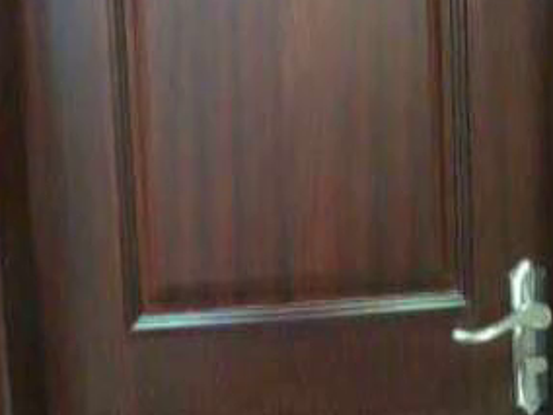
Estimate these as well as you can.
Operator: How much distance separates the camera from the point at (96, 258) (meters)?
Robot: around 0.815 meters
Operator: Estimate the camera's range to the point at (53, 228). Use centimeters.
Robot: around 81.7 centimeters
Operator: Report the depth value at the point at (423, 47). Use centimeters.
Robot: around 80.3 centimeters
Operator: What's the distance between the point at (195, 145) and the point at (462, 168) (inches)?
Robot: around 13.2 inches
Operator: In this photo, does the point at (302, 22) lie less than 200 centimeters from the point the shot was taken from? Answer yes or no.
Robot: yes
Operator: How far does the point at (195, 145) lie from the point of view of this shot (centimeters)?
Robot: around 81.7 centimeters
